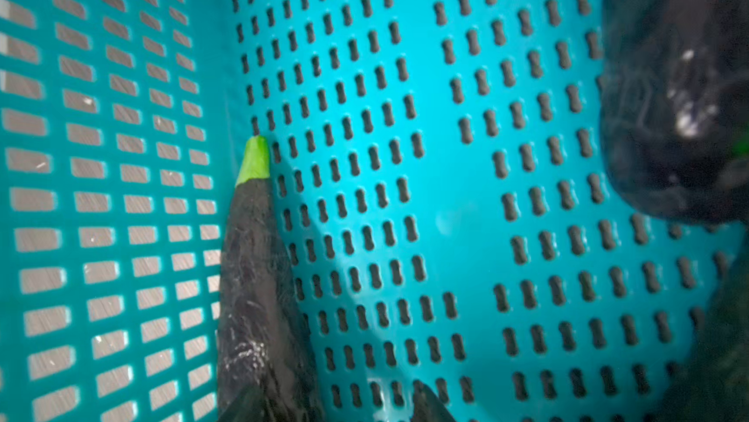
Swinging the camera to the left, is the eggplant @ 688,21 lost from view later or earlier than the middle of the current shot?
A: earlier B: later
A
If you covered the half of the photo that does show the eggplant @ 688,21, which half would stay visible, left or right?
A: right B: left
B
